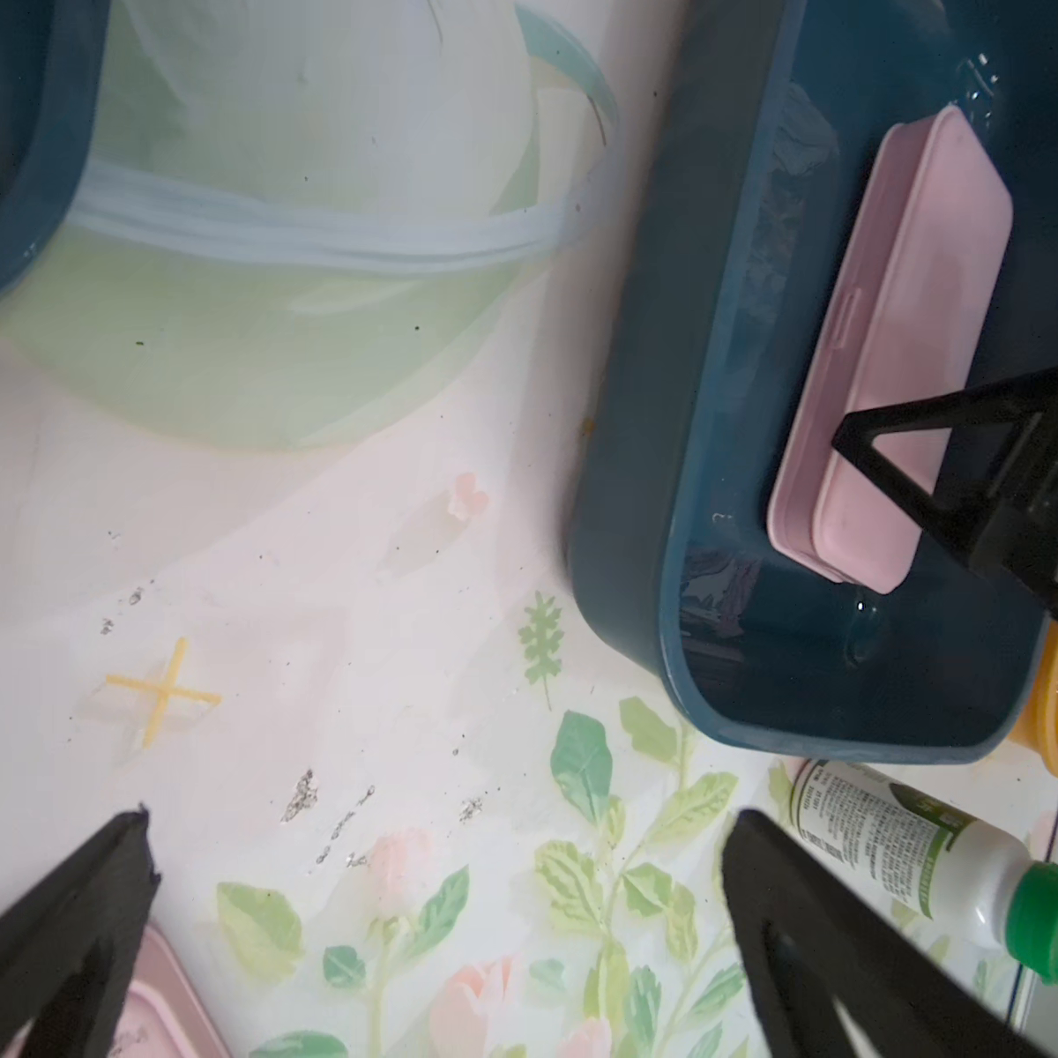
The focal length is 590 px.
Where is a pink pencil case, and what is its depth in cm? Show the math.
Position in the image: (925, 251)
Edge pixels: (827, 577), (964, 117)
Apparent span = √((964 - 827)² + (577 - 117)²) = 480 px
True span ≈ 20.5 cm
Depth = focal length × true span / apparent span = 590 × 20.5 / 480 = 25.2 cm
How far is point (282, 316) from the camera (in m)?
0.184
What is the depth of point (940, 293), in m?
0.275
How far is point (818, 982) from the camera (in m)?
0.079
